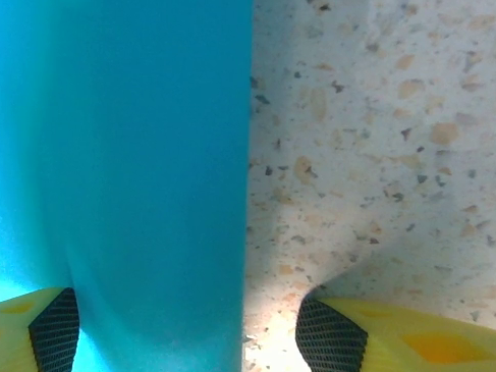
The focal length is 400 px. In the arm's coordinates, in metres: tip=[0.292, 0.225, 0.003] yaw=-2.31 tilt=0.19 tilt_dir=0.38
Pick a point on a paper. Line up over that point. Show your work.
Paper: at (87, 114)
Going straight down, the gripper lands at: (195, 307)
Gap right in the picture: about -0.021 m
Gap up in the picture: about 0.046 m
Picture right, in the arm's axes = (cos(yaw), sin(yaw)) = (cos(-2.31), sin(-2.31)) = (-0.674, -0.739)
Picture up, in the arm's axes = (-sin(yaw), cos(yaw)) = (0.739, -0.674)
Move = gap right * picture right + gap up * picture up = -0.021 * (-0.674, -0.739) + 0.046 * (0.739, -0.674) = (0.048, -0.015) m
Target = tip + move = (0.292, 0.225) + (0.048, -0.015) = (0.340, 0.210) m
Length of the move = sqrt(0.048^2 + (-0.015)^2) = 0.050 m
Already lined up (within 0.02 m)? 0.050 >= 0.02, so no
